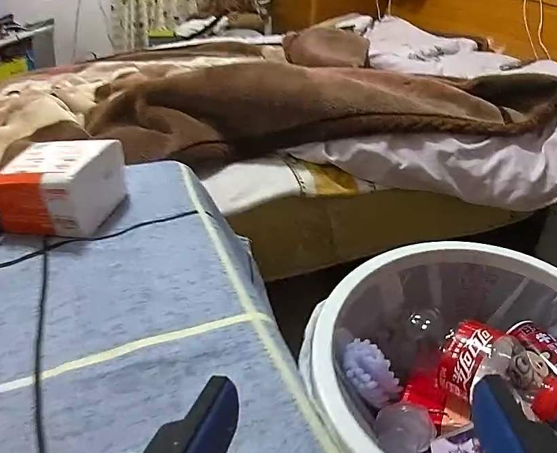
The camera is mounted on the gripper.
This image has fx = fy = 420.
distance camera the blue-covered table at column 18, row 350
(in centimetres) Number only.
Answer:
26.0
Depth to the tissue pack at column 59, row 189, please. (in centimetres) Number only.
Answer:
34.8
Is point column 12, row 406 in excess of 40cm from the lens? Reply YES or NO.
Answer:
NO
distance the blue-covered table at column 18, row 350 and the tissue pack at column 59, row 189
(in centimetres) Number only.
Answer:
14.9
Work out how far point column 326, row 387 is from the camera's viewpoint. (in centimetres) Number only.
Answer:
22.0
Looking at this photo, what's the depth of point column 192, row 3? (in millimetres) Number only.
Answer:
2378
